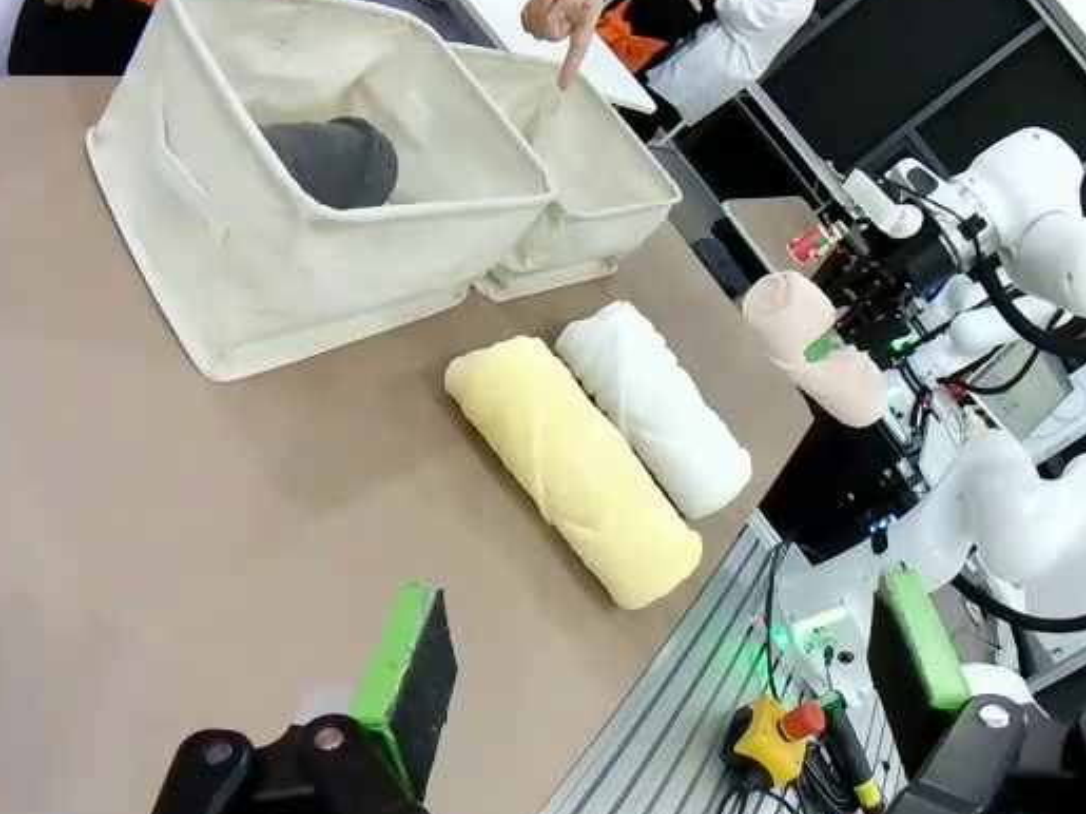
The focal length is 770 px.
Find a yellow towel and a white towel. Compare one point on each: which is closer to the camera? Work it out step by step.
Yellow towel: pixel (564, 452), depth ≈ 52.8 cm
White towel: pixel (612, 351), depth ≈ 66.7 cm
Comparison: 52.8 < 66.7
Closer: yellow towel
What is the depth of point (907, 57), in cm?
397.1
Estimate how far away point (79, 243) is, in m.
0.365
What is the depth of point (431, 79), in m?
0.595
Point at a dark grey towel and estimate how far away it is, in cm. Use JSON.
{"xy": [340, 161], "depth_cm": 49.7}
